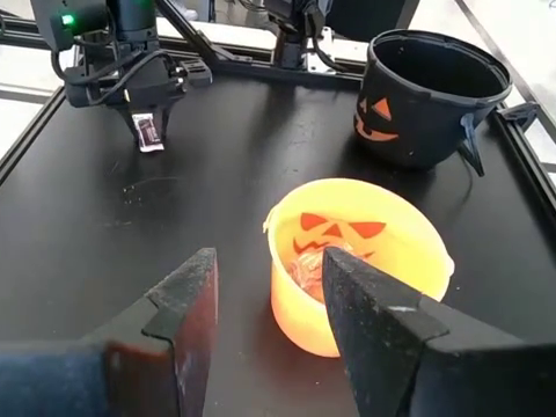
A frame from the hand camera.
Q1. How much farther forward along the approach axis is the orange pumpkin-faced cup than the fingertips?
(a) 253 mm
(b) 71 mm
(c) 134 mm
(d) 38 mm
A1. a

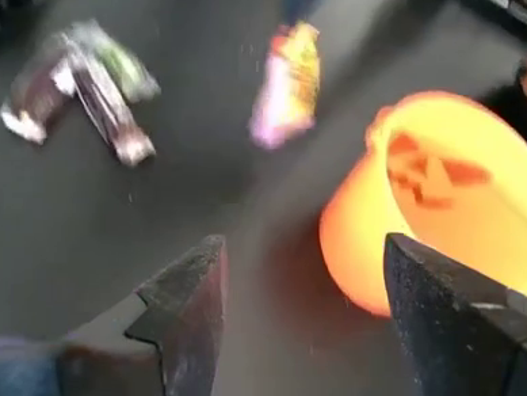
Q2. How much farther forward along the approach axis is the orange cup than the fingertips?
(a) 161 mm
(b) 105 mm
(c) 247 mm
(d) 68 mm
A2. c

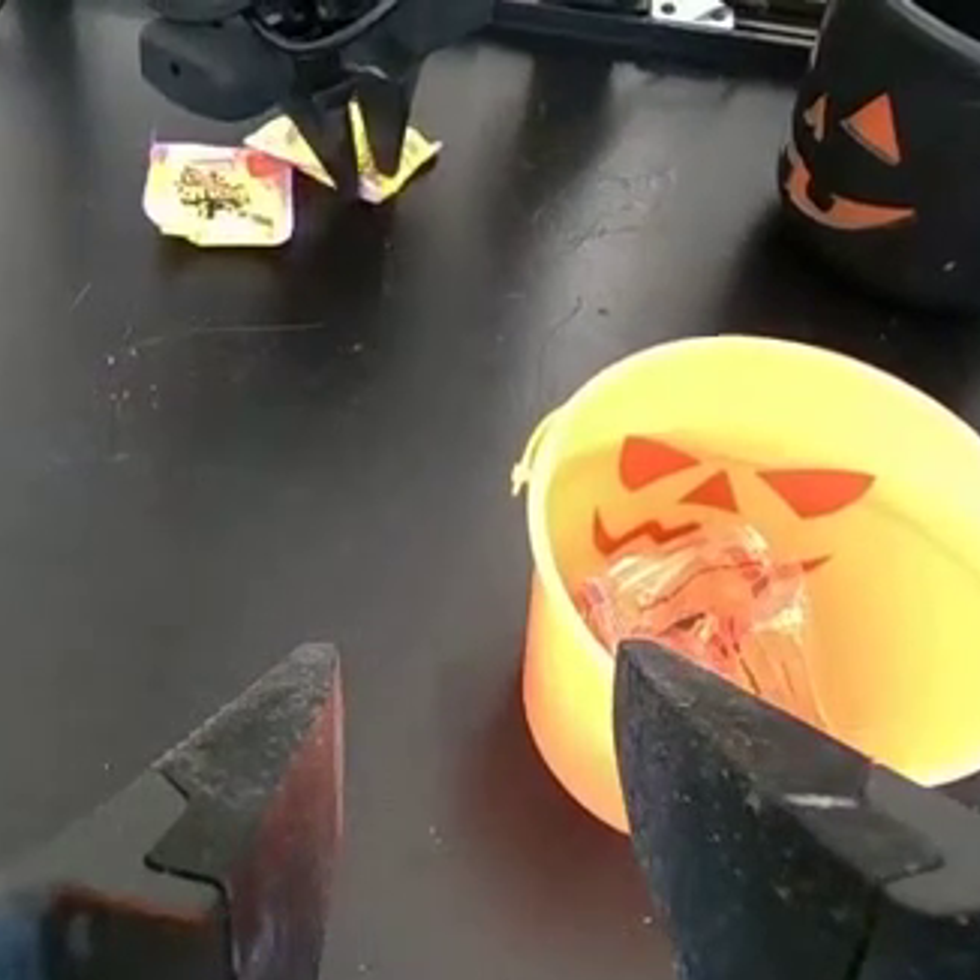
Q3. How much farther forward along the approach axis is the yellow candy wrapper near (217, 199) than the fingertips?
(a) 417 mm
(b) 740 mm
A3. a

